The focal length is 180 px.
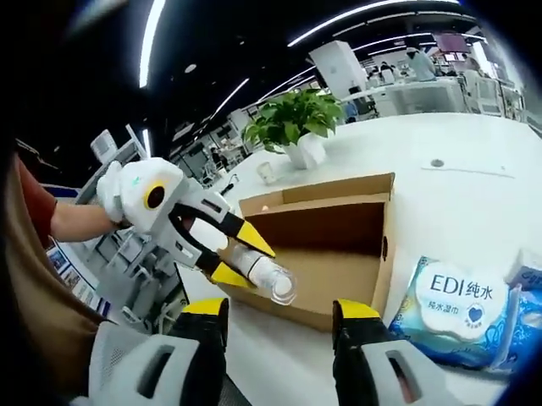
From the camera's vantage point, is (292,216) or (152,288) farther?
(152,288)

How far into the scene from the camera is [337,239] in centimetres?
28.8

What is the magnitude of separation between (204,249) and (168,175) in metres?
0.089

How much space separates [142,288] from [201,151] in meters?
4.854

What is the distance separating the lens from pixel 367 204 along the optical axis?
21.6cm

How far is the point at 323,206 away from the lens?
26.0cm

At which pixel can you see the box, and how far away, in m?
[339,254], 0.285 m

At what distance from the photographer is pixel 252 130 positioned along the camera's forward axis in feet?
1.928

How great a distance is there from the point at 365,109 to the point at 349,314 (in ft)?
15.013

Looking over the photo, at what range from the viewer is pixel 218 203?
188mm

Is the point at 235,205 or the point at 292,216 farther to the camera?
the point at 235,205

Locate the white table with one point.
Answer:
[440, 194]

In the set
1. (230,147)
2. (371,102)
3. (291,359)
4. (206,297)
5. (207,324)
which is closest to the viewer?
(207,324)

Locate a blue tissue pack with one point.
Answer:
(461,309)

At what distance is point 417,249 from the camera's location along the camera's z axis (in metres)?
0.207

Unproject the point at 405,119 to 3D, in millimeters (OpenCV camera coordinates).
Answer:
(612, -480, 612)

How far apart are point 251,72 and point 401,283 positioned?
18.239ft

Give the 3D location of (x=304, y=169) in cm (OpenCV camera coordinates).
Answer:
(9.8, -19.0, 68.0)

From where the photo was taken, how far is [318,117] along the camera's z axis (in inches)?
21.04

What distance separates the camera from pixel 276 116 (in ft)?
1.743
